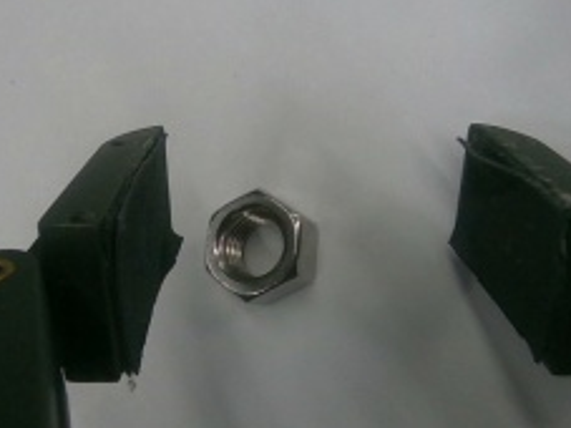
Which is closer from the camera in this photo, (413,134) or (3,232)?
(413,134)

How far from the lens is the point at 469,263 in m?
0.102

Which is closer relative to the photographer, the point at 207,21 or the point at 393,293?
the point at 393,293

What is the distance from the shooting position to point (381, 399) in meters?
0.104

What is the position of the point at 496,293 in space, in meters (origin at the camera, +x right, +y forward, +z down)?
(0.033, 0.088, 0.012)

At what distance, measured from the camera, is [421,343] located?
0.340ft

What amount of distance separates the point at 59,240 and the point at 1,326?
0.012 m

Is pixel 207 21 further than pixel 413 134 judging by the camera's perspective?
Yes

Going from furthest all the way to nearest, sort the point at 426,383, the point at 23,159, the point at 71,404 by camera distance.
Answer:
1. the point at 23,159
2. the point at 71,404
3. the point at 426,383

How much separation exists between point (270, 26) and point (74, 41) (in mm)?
61

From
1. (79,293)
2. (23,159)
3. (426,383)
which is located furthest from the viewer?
(23,159)

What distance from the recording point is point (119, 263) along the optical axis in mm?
73

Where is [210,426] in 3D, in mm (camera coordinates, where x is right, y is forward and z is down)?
(-15, 114, 43)

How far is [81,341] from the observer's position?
0.240 ft

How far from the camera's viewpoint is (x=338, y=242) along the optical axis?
113 mm

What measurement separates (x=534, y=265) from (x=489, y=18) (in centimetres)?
6.0

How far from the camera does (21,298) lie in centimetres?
6.4

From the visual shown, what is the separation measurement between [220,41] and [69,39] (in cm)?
5.0

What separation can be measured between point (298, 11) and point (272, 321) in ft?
0.235

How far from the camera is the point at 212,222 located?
111mm

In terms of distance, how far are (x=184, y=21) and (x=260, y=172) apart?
0.159ft

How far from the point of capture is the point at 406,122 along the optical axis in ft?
0.370

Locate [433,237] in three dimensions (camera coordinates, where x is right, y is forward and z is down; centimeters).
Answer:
(2.9, 10.6, 0.4)
